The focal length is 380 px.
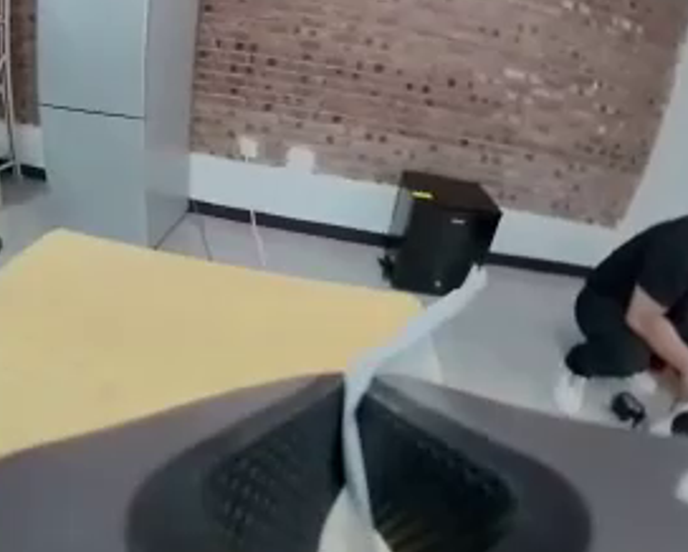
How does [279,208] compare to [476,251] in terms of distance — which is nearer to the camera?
[476,251]

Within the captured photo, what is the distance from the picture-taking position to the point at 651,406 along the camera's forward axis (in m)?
1.418

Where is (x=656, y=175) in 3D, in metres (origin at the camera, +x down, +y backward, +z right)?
(-0.458, -1.707, 1.725)

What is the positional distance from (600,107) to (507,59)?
0.586 meters

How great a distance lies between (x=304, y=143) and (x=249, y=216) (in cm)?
53.3

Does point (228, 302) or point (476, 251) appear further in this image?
point (476, 251)

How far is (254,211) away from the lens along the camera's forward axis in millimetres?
2048

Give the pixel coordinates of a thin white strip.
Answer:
(357,429)

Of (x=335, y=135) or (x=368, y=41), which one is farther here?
(x=335, y=135)

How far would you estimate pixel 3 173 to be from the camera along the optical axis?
1.902 m

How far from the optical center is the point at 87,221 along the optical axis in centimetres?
150.2

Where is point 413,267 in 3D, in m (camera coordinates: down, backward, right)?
(-0.035, -1.719, 0.314)

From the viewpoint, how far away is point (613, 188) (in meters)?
1.849

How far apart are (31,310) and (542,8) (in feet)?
6.815

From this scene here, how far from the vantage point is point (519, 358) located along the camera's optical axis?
1597mm

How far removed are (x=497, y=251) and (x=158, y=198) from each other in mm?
1796

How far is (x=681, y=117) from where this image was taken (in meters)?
1.488

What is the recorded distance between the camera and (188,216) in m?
2.009
